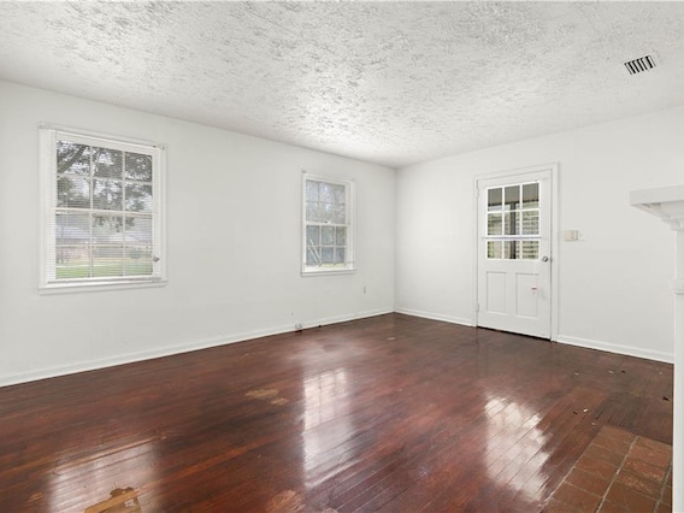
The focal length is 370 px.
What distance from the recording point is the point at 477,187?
5.46 metres

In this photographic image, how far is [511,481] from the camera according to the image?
6.24 feet

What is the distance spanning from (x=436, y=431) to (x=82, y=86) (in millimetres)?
4036

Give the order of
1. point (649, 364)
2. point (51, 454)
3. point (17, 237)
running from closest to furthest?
point (51, 454), point (17, 237), point (649, 364)

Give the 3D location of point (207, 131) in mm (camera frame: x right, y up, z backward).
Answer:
(-1595, 1478, -4307)

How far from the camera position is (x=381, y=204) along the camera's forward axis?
253 inches

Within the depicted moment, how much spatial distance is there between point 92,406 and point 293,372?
5.25ft

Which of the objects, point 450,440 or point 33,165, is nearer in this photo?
point 450,440

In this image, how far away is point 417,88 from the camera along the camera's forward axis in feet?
10.9

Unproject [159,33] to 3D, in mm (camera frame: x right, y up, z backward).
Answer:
(-1231, 1505, -2440)

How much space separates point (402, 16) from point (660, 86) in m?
2.69

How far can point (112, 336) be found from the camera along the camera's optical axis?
3.64 metres

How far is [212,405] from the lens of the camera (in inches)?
108

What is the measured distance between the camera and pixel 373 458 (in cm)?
208

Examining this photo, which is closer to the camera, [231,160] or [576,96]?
[576,96]

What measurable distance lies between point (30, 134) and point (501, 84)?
4216 millimetres

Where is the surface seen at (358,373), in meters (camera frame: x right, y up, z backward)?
(0.15, -1.11, -3.46)

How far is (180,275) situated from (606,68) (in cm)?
445

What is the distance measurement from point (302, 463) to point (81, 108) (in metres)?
3.73

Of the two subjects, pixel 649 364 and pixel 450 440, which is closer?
pixel 450 440

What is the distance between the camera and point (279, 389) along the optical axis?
305 cm

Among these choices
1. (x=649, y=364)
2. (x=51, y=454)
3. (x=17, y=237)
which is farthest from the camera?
(x=649, y=364)

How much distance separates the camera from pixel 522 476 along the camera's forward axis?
1948 millimetres
